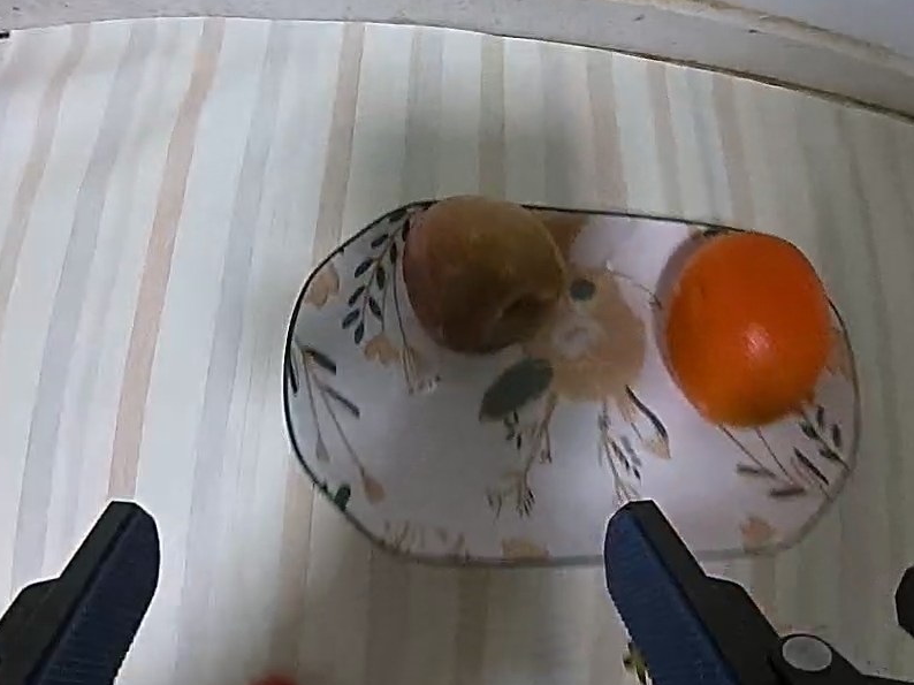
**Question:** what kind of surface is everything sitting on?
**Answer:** a pale striped cloth

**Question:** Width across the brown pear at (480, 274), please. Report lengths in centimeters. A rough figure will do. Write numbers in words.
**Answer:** seven centimetres

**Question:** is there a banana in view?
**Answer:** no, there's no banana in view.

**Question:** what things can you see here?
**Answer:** a floral plate with a brownish round fruit and an orange one on it, on a striped cloth, plus the dark gripper fingers and a bit of something red at the bottom edge.

